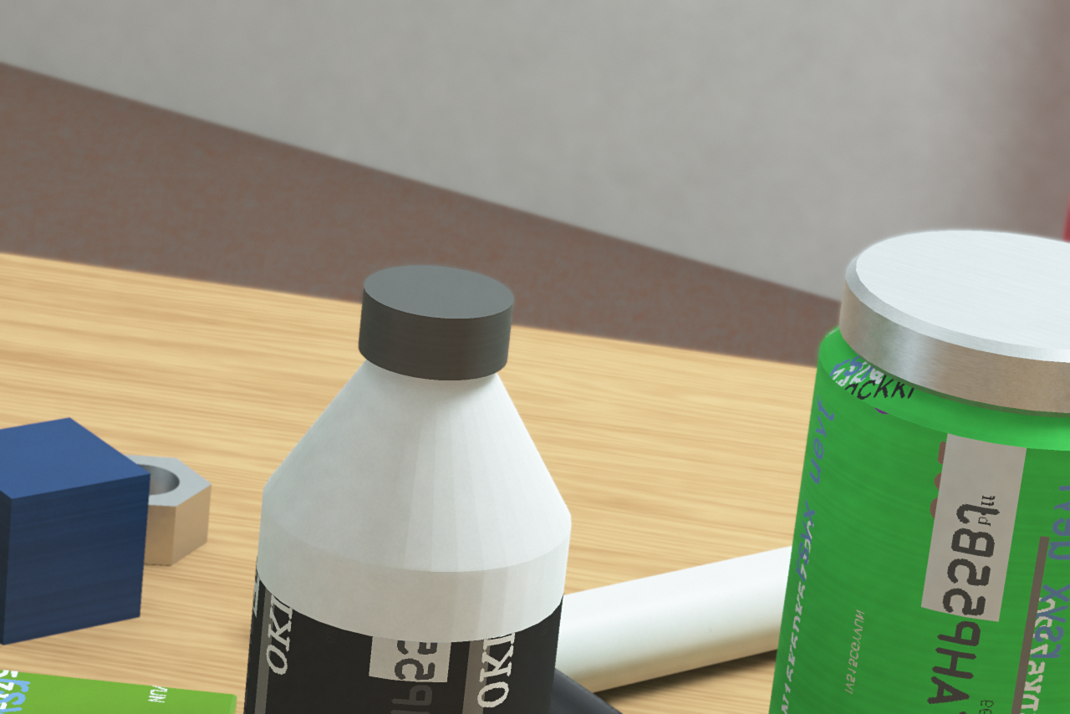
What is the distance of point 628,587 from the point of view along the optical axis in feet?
3.138

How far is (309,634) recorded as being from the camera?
76.7 cm

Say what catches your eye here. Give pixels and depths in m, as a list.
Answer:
- cube (68,531): 0.947 m

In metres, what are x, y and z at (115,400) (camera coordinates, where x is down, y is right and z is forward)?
(0.012, -0.119, 1.103)

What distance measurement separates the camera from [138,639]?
95.9cm

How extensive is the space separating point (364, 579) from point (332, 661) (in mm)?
20

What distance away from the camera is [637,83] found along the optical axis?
335.1 cm

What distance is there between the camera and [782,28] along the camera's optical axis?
3.267 m

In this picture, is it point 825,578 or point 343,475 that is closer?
point 343,475

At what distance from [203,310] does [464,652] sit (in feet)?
1.406

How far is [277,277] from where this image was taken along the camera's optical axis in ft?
10.554

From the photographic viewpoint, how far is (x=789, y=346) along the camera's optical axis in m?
3.192

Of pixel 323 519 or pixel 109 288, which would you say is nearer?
pixel 323 519

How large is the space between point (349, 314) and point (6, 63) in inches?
100.64

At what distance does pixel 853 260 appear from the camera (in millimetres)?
828

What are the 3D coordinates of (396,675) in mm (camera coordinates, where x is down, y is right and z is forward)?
(63, -27, 763)

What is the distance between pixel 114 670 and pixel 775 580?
0.168m

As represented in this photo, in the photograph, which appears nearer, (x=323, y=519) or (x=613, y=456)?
(x=323, y=519)
